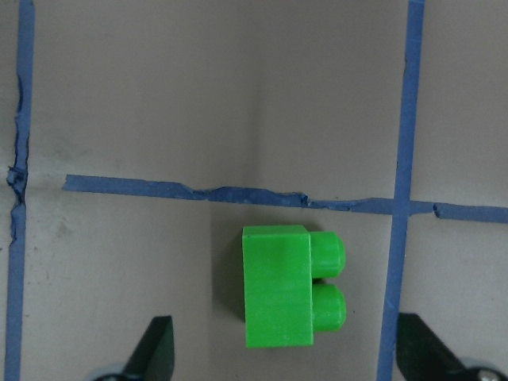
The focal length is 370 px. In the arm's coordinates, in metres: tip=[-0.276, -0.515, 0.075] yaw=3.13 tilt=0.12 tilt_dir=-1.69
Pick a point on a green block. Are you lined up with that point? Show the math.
Green block: pixel (286, 295)
Where the gripper would land: (276, 296)
Offset right in the picture ≈ 0.005 m
Offset up in the picture ≈ 0.000 m
Picture right, in the arm's axes = (cos(yaw), sin(yaw)) = (cos(3.13), sin(3.13)) = (-1.000, 0.012)
Picture up, in the arm's axes = (-sin(yaw), cos(yaw)) = (-0.012, -1.000)
Move = offset right × picture right + offset up × picture up = 0.005 × (-1.000, 0.012) + 0.000 × (-0.012, -1.000) = (-0.005, 0.000) m
Target = tip + move = (-0.276, -0.515) + (-0.005, 0.000) = (-0.281, -0.515) m
Distance to move = √((-0.005)² + 0.000²) = 0.005 m
Lined up (within 0.02 m)? 0.005 < 0.02, so yes
